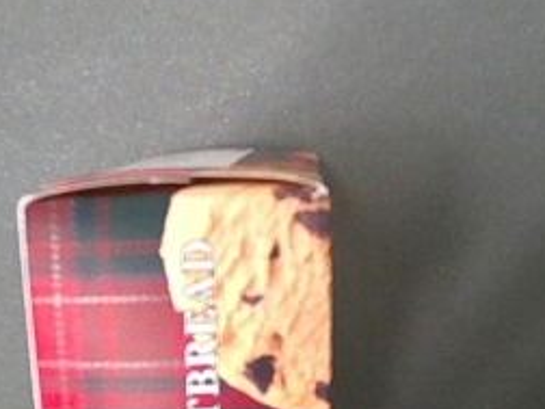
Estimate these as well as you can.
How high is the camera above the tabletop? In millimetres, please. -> The lens's height over the tabletop is 192 mm.
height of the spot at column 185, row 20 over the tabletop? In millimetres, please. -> Measured up from the tabletop, the spot at column 185, row 20 is at 0 mm.
